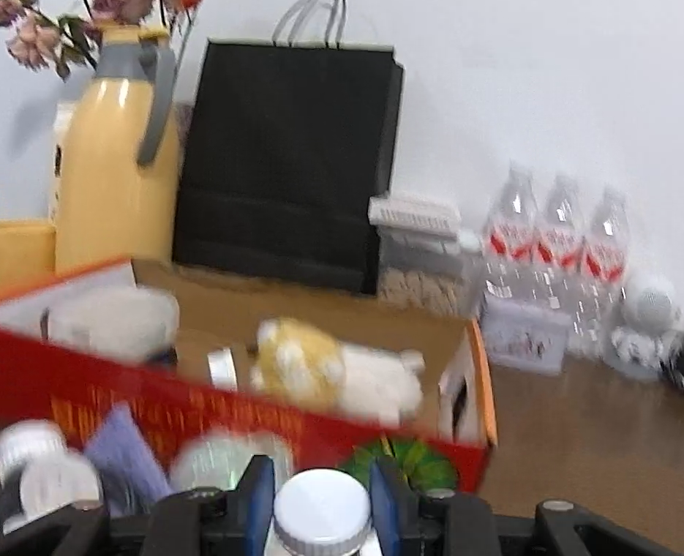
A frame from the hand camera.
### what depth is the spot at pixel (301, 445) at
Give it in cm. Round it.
Looks like 25 cm.

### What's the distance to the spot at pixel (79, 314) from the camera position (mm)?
Depth: 337 mm.

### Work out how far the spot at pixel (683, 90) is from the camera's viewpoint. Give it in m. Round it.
Maybe 0.61 m.

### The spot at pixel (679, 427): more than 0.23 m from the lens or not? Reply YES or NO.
YES

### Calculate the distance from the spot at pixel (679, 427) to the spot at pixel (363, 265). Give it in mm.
Roughly 396 mm in a straight line.

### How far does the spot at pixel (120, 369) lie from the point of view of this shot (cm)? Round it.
I'd say 26 cm.

